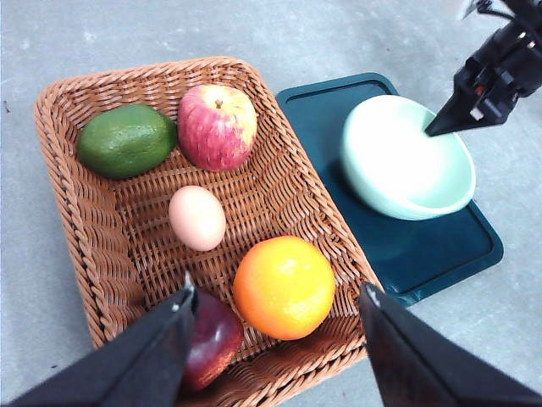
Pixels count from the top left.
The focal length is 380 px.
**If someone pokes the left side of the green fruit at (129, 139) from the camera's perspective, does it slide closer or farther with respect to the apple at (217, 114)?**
closer

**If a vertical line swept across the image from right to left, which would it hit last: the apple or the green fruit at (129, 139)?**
the green fruit

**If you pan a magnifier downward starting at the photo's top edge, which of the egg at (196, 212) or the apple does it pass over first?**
the apple

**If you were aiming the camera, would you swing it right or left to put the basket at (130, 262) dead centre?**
left

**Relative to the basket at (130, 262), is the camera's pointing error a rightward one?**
yes

